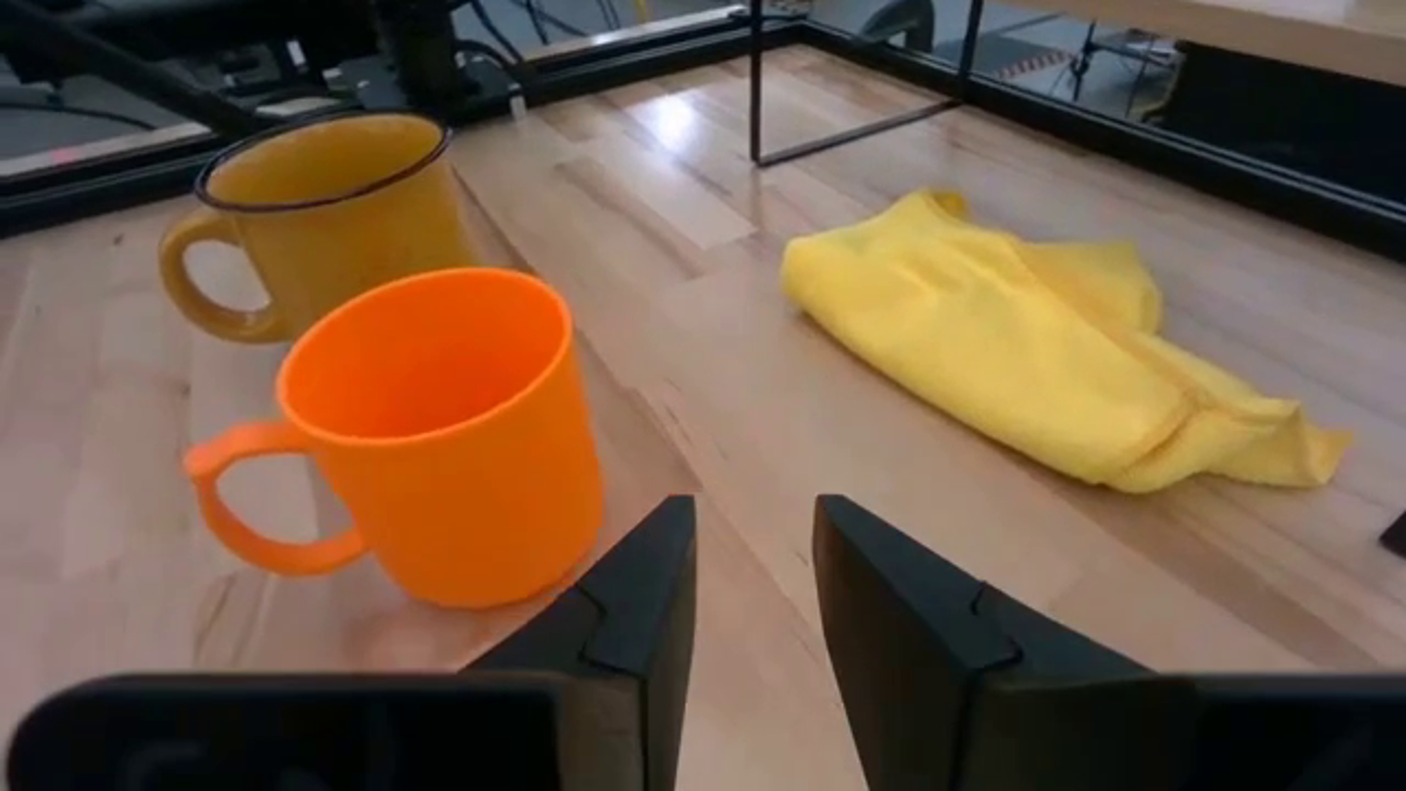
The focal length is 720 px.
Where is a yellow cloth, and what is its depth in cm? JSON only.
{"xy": [1007, 321], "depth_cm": 30.0}
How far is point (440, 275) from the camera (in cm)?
24.0
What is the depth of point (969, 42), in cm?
54.0
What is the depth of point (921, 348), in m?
0.310
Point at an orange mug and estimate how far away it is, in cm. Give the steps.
Location: (431, 398)
Endpoints: (360, 297), (416, 595)
Size in pixels = sqrt((416 - 360)^2 + (595 - 297)^2) = 303 px
True size: about 9.9 cm
Depth = focal length * true size / size in pixels = 720 * 9.9 / 303 = 23.5 cm
